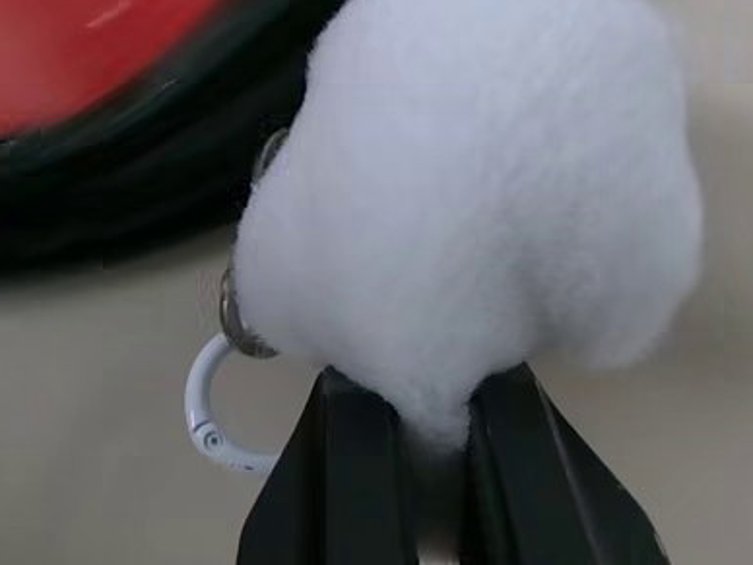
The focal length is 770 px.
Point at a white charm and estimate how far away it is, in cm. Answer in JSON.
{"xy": [480, 175], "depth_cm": 6.8}
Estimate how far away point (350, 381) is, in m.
0.076
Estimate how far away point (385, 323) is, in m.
0.071
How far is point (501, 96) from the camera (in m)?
0.069
